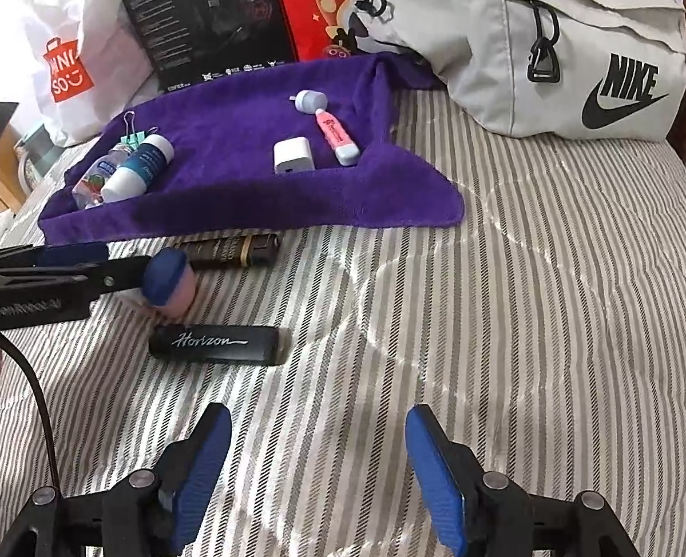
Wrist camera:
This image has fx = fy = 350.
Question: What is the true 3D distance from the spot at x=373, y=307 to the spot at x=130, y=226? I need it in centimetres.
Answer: The vector from the spot at x=373, y=307 to the spot at x=130, y=226 has a length of 19.8 centimetres.

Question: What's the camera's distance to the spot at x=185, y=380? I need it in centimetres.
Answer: The estimated depth of the spot at x=185, y=380 from the camera is 17.6 centimetres.

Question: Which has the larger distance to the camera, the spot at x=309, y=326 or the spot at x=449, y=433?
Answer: Ranking the spot at x=309, y=326 and the spot at x=449, y=433 by depth, the farther comes out as the spot at x=309, y=326.

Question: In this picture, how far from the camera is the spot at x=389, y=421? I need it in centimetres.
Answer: The spot at x=389, y=421 lies at roughly 15.1 centimetres from the camera.

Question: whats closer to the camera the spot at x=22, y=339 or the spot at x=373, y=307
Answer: Of the two, the spot at x=22, y=339 and the spot at x=373, y=307, the one nearest the camera is the spot at x=373, y=307.

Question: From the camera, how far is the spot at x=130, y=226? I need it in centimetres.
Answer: In camera coordinates, the spot at x=130, y=226 has a depth of 23.7 centimetres.

